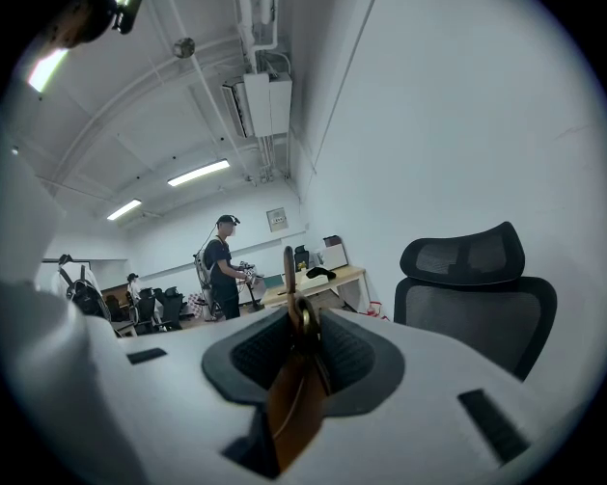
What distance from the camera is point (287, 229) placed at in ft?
11.811

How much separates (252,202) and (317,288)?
306.0 cm

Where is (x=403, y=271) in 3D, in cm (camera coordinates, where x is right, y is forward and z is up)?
(33.3, 42.7, -9.8)

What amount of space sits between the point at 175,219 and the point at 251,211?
2337 mm

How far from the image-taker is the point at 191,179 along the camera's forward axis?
108.55 inches

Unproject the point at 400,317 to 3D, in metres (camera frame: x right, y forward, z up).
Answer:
(0.382, 0.479, -0.298)

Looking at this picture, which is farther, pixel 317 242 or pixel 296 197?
pixel 296 197

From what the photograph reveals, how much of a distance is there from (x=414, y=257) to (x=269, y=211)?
348.4 centimetres

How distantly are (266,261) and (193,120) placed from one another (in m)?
3.229

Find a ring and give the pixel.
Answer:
[301, 311]

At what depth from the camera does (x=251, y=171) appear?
10.238ft

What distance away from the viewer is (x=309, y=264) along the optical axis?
3171mm

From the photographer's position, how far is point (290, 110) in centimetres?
172.2

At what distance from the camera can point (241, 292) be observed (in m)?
3.389

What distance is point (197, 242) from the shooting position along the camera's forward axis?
3407 mm

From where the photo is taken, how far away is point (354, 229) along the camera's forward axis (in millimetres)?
1302

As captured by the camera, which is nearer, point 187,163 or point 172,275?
point 187,163

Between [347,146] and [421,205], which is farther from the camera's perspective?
[347,146]
